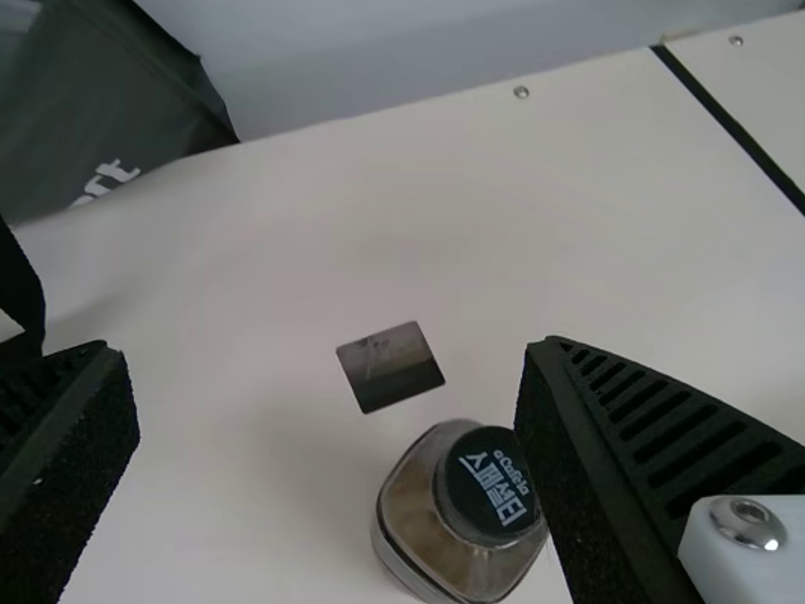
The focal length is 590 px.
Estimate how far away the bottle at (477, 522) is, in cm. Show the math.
Physical span ≈ 6.4 cm
Edge pixels: (395, 467), (535, 561)
Span in pixels = √((535 − 395)² + (561 − 467)²) = 169 px
Depth = focal length × physical span ÷ span in pixels = 590 × 6.4 ÷ 169 = 22.3 cm
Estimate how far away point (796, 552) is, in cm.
6.1
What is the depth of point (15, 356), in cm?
33.1
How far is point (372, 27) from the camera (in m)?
0.666
